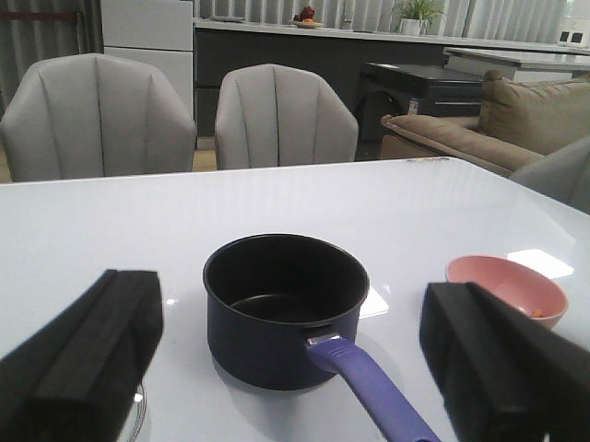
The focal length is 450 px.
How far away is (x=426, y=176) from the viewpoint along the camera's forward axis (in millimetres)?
1065

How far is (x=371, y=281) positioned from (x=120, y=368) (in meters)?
0.56

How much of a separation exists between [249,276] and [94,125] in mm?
970

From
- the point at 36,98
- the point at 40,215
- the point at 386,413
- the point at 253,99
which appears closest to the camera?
the point at 386,413

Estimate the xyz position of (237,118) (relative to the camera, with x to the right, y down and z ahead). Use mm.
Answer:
(-176, -249, 1366)

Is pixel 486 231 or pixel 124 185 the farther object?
pixel 124 185

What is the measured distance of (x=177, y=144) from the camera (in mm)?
1310

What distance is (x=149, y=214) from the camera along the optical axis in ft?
2.50

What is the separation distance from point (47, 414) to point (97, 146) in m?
1.37

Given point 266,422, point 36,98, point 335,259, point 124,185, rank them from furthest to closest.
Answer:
point 36,98
point 124,185
point 335,259
point 266,422

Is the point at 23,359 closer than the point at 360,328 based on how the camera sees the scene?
Yes

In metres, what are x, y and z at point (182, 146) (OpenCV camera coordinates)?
(-0.326, -0.155, 1.309)

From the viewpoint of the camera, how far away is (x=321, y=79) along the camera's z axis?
1.51 m

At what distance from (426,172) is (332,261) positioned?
0.65 metres

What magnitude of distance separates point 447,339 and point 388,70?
241.4 centimetres

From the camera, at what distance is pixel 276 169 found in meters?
1.02

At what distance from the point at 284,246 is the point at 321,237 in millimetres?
204

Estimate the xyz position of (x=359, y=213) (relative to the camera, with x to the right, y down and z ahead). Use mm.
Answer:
(119, 23, 834)

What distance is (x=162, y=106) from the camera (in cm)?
130.8

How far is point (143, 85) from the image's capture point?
1.32 meters

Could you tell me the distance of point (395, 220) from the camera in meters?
0.82

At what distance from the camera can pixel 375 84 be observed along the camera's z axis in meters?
2.42

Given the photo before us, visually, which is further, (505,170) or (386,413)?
(505,170)
